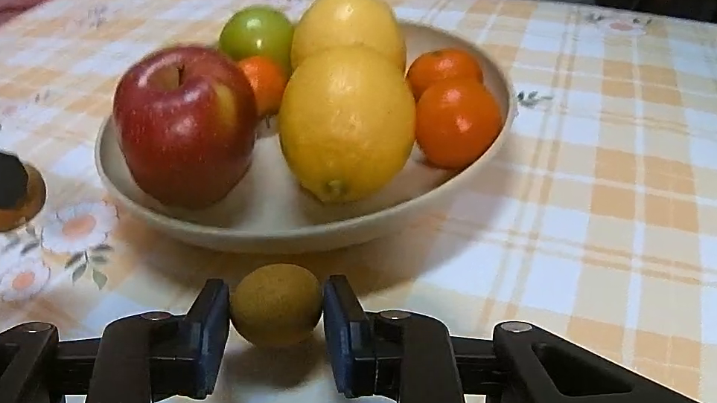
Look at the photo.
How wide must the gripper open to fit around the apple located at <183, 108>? 5.6 cm
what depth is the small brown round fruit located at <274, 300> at 12.7 cm
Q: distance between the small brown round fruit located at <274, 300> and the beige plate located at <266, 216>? 9.7 cm
